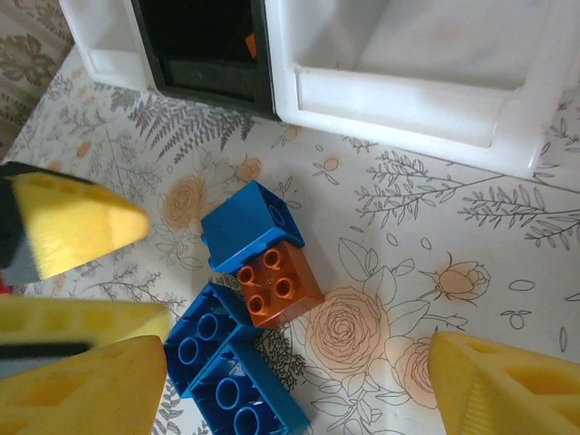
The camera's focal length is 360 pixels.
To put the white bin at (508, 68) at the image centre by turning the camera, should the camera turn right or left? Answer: Right
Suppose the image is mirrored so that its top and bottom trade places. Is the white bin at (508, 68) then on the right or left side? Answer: Right
